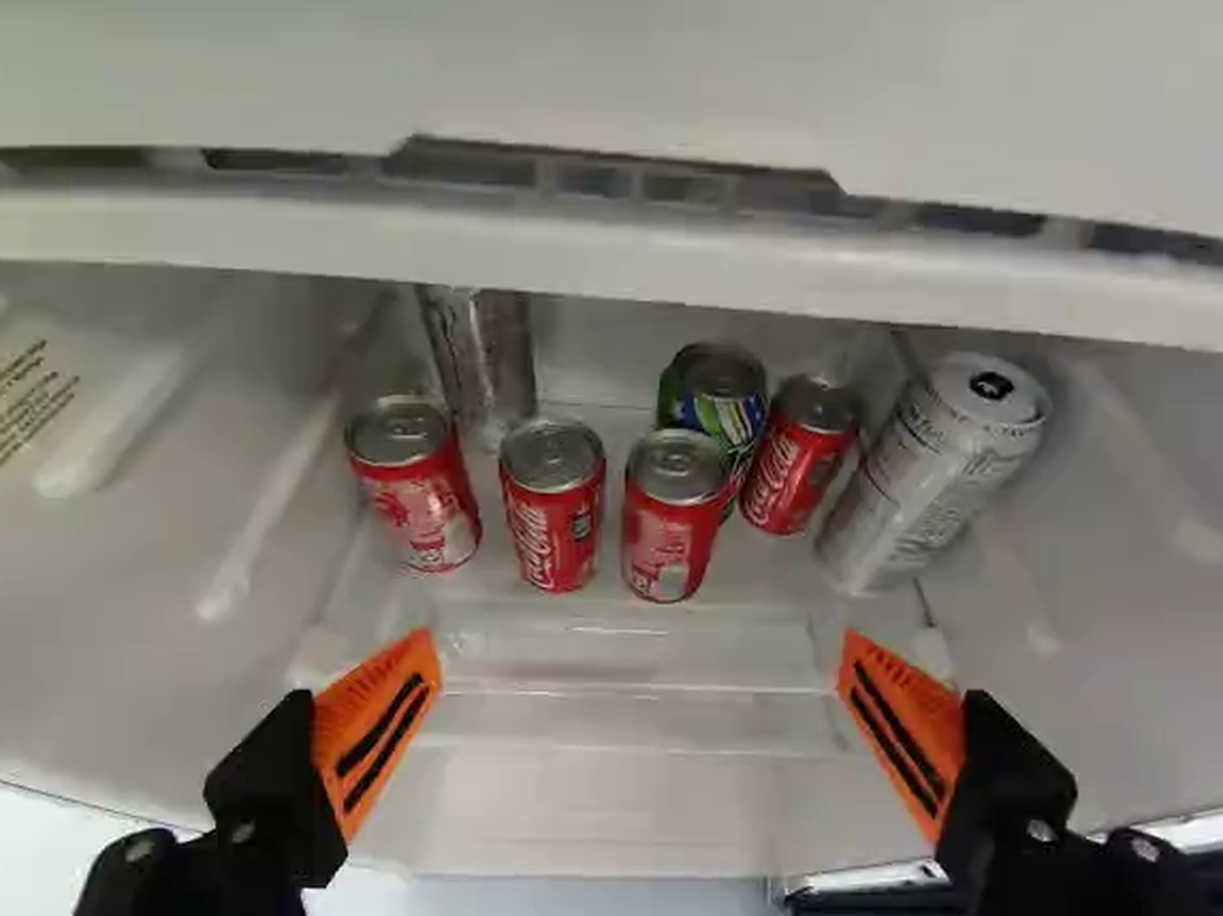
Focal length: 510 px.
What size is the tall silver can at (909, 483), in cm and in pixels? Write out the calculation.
Real size ≈ 15.3 cm
Edge pixels: (826, 574), (1018, 367)
Size in the image = sqrt((1018 - 826)^2 + (574 - 367)^2) = 282 px
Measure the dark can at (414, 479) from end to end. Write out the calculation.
Real size ≈ 10.8 cm
Edge pixels: (387, 399), (444, 569)
Size in the image = sqrt((444 - 387)^2 + (569 - 399)^2) = 179 px
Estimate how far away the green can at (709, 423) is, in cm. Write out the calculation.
Real size ≈ 6.2 cm
Edge pixels: (659, 404), (756, 442)
Size in the image = sqrt((756 - 659)^2 + (442 - 404)^2) = 104 px
Distance from the camera = focal length * real size / size in the image = 510 * 6.2 / 104 = 30.4 cm
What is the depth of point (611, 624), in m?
0.325
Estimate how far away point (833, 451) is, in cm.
30.4
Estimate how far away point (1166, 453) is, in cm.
19.6
